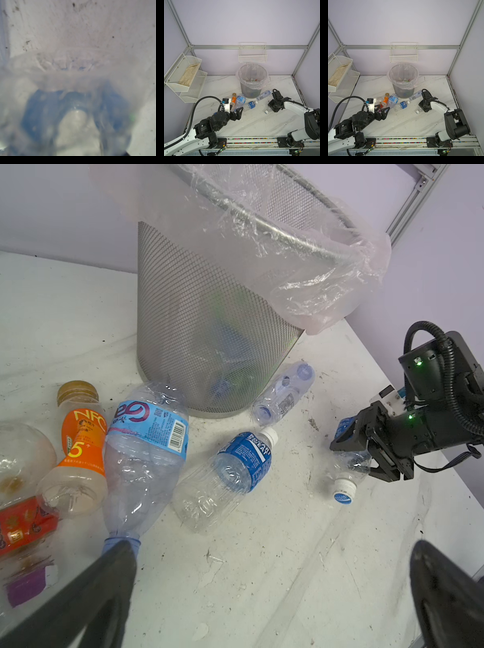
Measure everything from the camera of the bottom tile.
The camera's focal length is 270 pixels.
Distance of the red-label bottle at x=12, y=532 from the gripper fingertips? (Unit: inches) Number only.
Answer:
10
